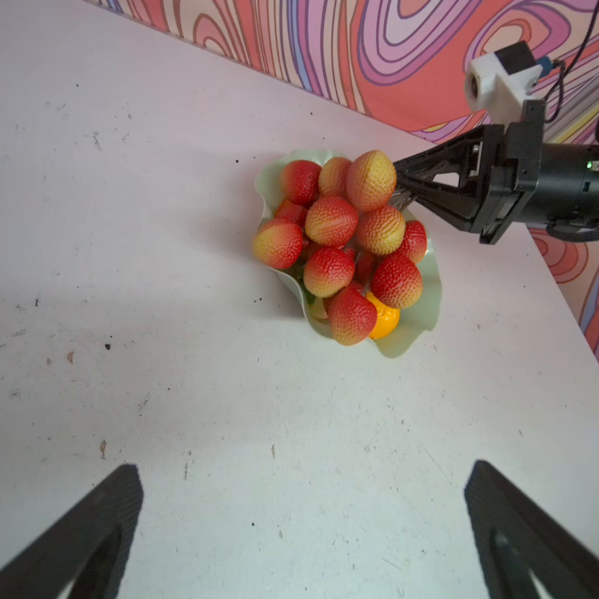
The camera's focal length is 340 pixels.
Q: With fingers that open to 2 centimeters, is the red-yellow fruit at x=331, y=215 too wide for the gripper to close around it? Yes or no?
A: Yes
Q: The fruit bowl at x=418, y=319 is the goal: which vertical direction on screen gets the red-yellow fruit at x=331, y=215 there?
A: down
